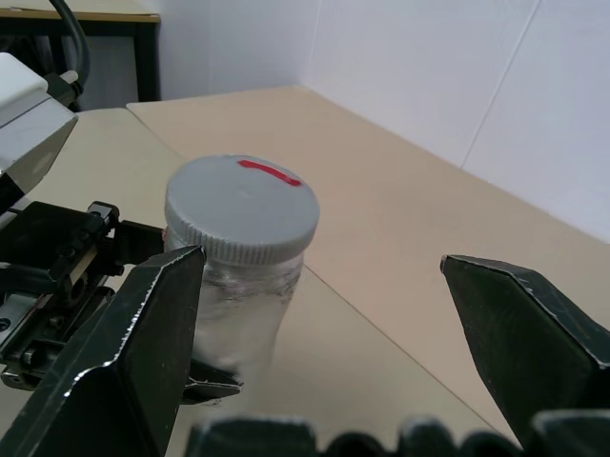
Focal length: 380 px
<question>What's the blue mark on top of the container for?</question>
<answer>The mark is red, not blue; its purpose isn't shown.</answer>
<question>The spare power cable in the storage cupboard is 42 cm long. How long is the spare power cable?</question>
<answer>The spare power cable is 42 cm long.</answer>
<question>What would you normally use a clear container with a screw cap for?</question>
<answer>It's normally used to store things and keep them sealed.</answer>
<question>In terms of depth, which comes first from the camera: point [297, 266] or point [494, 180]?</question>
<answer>point [297, 266]</answer>
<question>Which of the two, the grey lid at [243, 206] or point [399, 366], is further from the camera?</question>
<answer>point [399, 366]</answer>
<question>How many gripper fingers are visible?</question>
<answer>Two</answer>
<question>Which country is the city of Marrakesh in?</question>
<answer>Morocco</answer>
